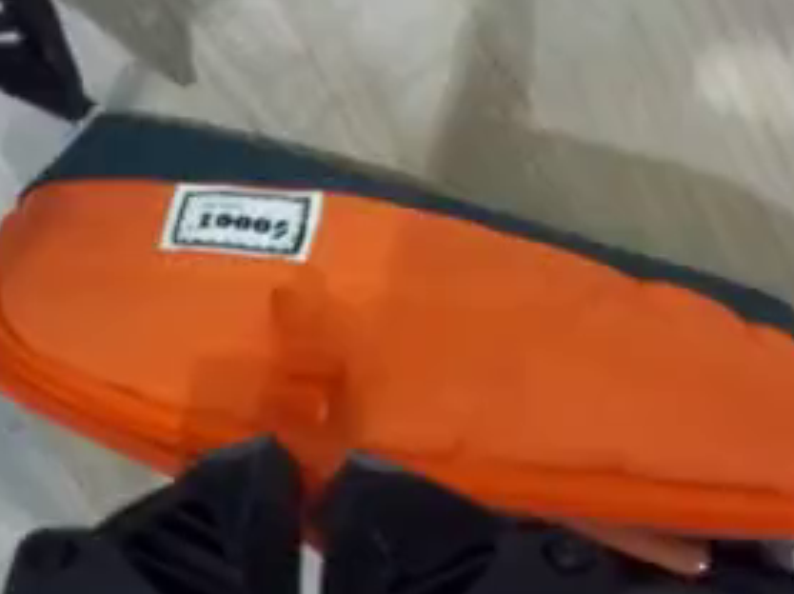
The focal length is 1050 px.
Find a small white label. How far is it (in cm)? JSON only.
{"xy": [227, 218], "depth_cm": 25.4}
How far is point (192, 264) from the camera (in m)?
0.24
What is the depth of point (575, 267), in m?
0.25
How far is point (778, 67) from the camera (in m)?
0.26
